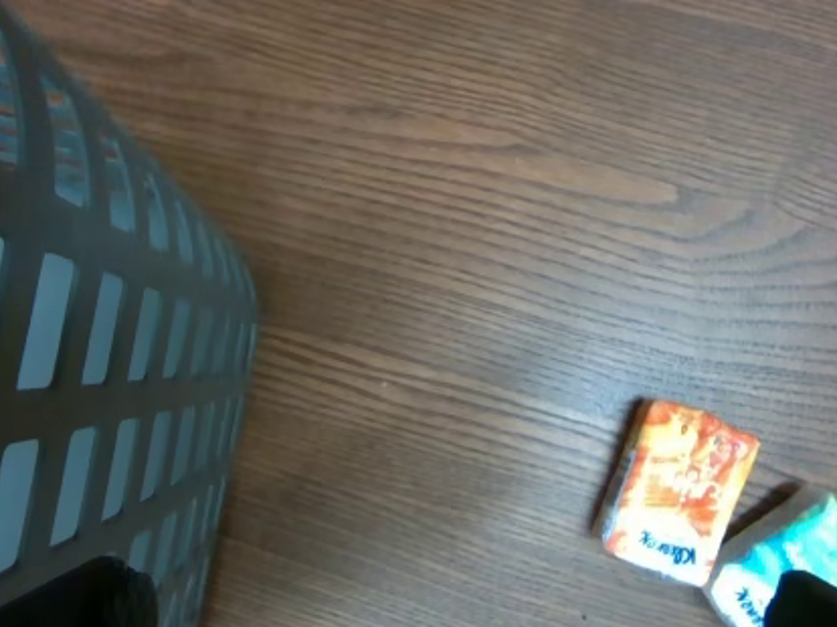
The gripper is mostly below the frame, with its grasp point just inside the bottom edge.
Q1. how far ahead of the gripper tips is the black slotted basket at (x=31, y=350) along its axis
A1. 0.041 m forward.

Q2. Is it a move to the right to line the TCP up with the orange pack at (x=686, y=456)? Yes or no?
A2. Yes.

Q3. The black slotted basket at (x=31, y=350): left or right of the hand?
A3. Left for the black slotted basket at (x=31, y=350).

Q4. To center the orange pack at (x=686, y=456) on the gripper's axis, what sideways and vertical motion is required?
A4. Go 0.108 m right and 0.100 m down.

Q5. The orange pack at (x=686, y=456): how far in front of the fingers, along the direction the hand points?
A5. It's 0.186 m.

